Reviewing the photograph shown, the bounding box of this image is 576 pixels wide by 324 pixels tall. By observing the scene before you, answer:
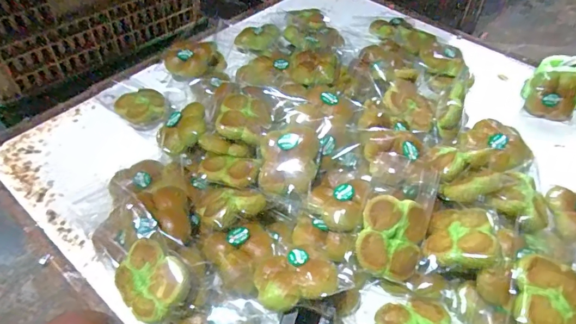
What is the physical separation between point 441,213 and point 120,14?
0.89 meters

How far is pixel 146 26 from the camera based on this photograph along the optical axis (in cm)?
108.8

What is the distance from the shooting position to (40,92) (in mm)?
976

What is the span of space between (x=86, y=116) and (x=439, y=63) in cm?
88.0

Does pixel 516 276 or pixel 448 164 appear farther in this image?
pixel 448 164

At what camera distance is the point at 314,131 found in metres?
0.72

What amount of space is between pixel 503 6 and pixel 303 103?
1.55 meters

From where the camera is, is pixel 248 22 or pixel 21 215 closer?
pixel 21 215

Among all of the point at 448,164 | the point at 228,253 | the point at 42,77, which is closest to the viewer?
the point at 228,253

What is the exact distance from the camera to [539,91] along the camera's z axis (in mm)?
979

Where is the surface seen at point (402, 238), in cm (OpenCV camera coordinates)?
(18.1, 12.1, 64.2)

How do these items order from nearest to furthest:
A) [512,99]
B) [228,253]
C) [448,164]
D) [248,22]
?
[228,253] < [448,164] < [512,99] < [248,22]

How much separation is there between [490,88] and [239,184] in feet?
2.53

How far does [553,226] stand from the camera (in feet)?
2.38

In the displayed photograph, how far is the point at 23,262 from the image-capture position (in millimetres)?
950

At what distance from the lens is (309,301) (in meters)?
0.56

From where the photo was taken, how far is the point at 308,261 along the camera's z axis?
58.8 cm

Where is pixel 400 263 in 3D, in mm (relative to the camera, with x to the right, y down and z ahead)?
(178, 162, 643)

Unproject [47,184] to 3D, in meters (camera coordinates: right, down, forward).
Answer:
(-0.491, 0.045, 0.829)

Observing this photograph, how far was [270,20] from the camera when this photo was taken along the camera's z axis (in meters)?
1.18

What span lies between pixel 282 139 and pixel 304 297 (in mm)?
280

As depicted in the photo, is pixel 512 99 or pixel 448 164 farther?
pixel 512 99

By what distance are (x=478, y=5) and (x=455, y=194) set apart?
122.5cm
